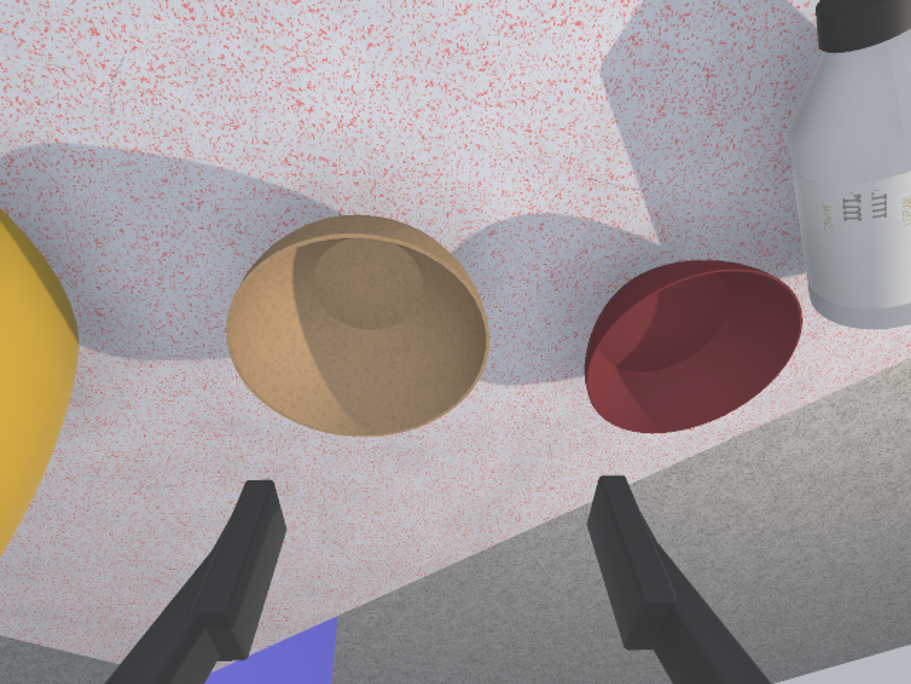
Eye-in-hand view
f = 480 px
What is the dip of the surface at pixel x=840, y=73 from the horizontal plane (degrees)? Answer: 72
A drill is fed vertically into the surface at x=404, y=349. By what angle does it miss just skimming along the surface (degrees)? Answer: 40
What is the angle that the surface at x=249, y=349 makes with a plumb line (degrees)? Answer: 9
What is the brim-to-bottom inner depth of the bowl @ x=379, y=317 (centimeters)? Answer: 5
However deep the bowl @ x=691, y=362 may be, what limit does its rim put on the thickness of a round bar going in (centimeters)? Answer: 11
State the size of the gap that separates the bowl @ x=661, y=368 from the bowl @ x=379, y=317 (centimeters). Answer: 6
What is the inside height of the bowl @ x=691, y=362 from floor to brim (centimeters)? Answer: 3
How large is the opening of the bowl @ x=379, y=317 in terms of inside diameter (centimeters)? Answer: 10
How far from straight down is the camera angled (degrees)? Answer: 39
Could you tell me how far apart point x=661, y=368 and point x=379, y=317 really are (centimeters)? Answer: 17
